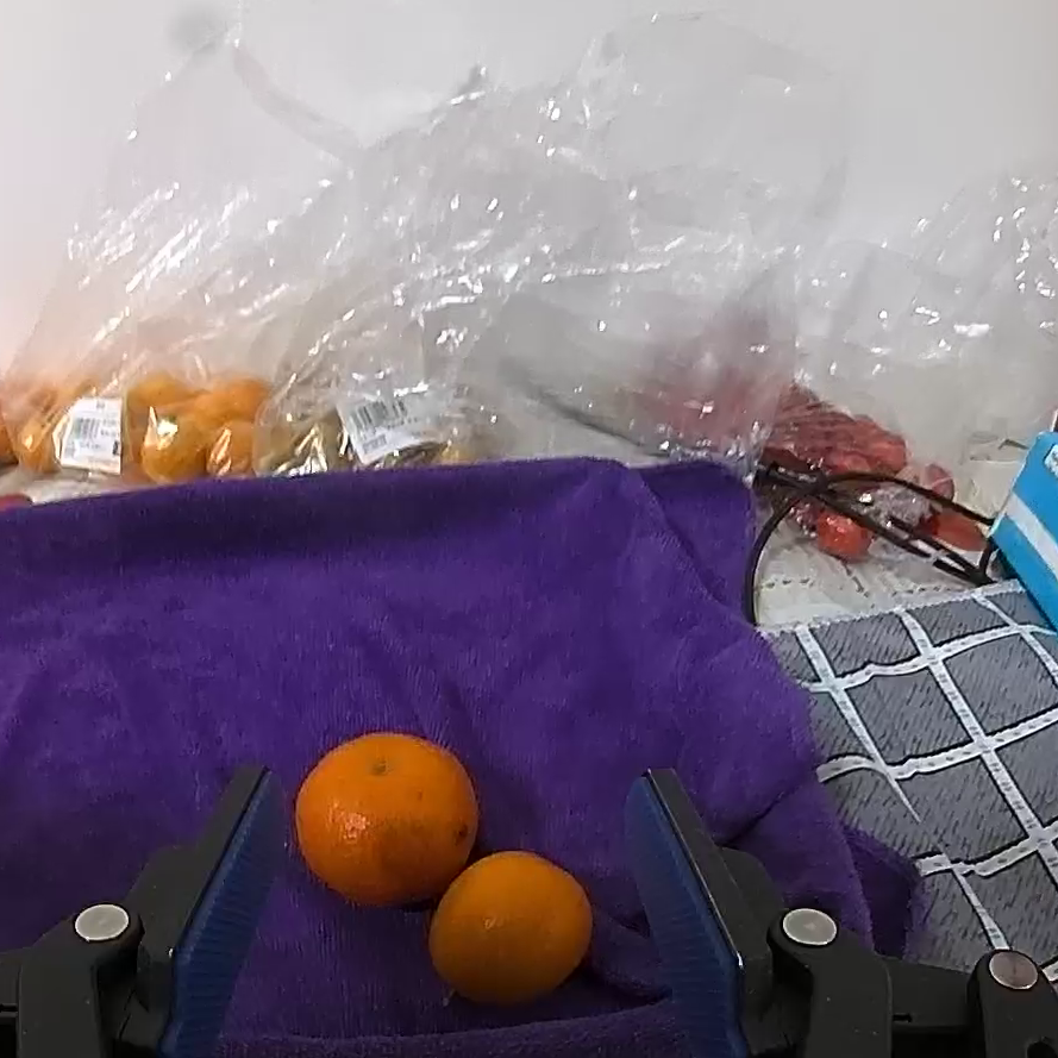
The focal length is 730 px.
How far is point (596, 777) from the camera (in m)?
0.189
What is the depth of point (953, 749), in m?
0.186
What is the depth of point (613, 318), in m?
0.261
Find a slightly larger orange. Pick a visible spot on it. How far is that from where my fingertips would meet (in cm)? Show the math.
Where the fingertips would meet: pixel (461, 798), depth ≈ 12.9 cm
Slightly larger orange: pixel (384, 813), depth ≈ 15.1 cm
Ahead = object depth − fingertip depth = 15.1 − 12.9 = 2.2 cm
Right of the fingertips ≈ -1.6 cm
Down from the fingertips ≈ 0.9 cm
Total distance = √(ahead² + right² + down²) = √(2.2² + (-1.6)² + 0.9²) = 2.9 cm
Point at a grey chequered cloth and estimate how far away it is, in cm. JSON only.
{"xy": [1026, 807], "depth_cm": 16.1}
